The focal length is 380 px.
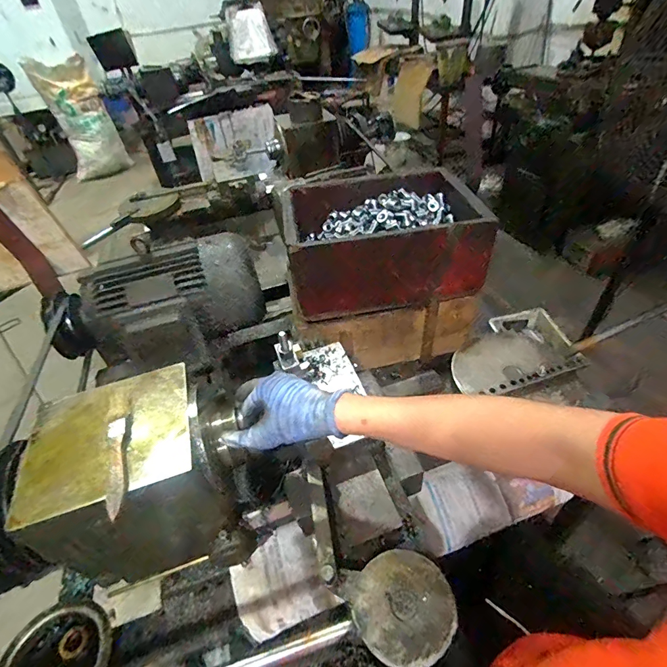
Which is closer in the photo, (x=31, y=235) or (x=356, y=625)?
(x=356, y=625)

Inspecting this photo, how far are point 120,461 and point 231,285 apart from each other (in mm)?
385

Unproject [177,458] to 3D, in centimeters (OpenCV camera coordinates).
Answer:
(-16.0, 12.8, 39.3)

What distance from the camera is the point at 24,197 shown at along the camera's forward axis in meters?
0.711

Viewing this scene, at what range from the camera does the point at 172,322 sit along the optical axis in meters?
0.638

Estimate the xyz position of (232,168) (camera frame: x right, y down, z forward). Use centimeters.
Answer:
(-32.7, -53.5, 124.2)

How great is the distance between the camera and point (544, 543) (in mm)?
572

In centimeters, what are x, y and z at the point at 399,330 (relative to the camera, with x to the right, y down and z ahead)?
(13.2, -0.6, 76.8)

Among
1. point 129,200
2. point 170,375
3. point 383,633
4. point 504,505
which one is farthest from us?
point 129,200

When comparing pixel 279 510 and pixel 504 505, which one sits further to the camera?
pixel 504 505

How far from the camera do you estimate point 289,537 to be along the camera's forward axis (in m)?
0.571

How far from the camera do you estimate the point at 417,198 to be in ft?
2.500

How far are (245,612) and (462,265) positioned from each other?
63.8 cm

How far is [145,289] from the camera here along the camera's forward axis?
0.662 metres

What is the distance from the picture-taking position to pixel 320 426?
391mm

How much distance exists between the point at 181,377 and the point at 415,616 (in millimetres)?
362

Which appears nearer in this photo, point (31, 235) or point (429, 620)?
point (429, 620)

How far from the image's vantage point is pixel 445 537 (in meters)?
0.582

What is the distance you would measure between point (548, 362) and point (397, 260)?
0.972 ft

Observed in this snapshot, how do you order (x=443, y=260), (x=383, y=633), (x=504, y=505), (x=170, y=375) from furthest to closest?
(x=443, y=260)
(x=504, y=505)
(x=170, y=375)
(x=383, y=633)

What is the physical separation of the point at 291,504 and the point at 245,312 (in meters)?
0.358

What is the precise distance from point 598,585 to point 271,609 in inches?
17.86

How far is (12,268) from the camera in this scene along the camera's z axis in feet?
2.667
